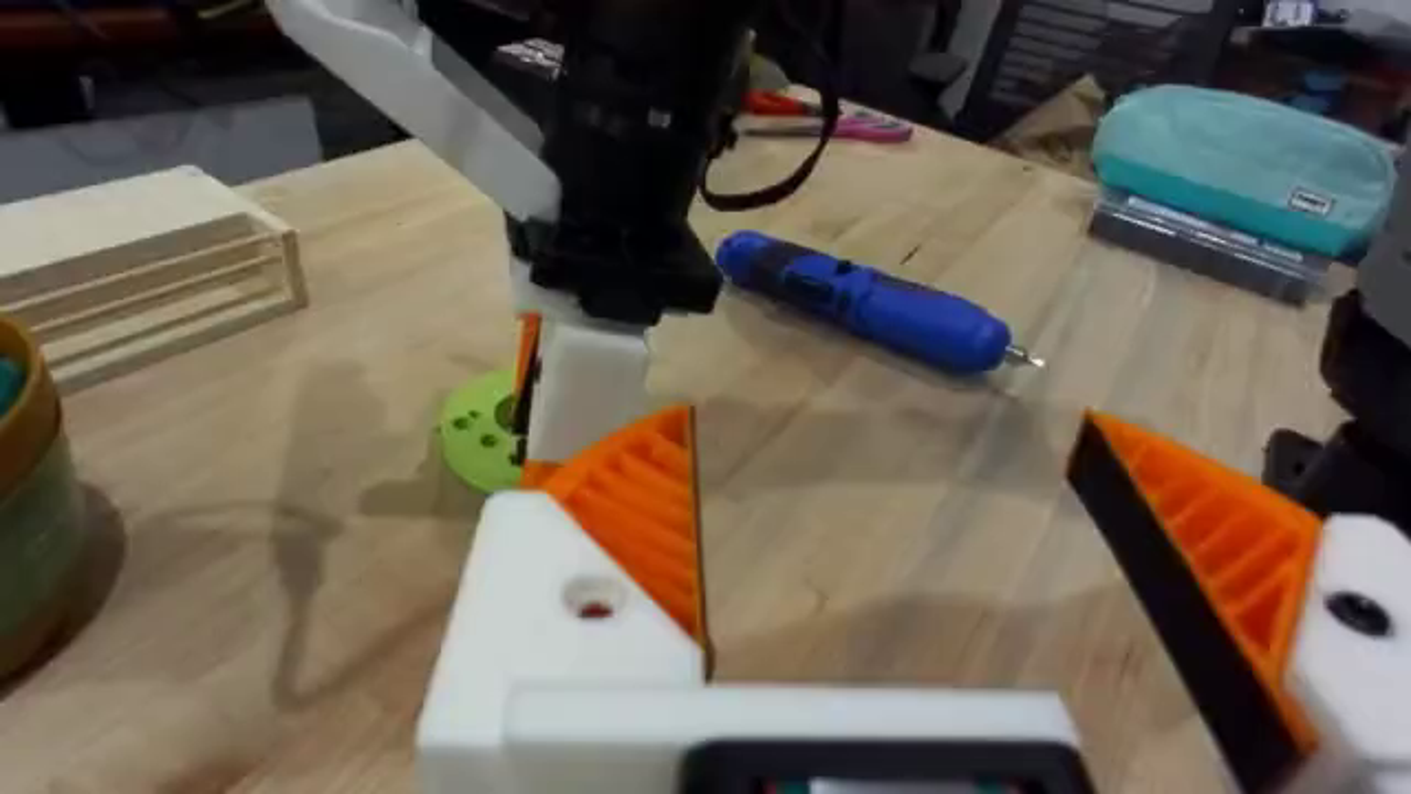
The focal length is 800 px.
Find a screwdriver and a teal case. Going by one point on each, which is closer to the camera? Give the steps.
Screwdriver: pixel (869, 298), depth ~ 52.3 cm
Teal case: pixel (1246, 153), depth ~ 71.9 cm
Compare the depths: 52.3 < 71.9
Closer to the camera: screwdriver
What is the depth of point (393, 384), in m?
0.440
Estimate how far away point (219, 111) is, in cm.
137.0
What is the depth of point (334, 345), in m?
0.462
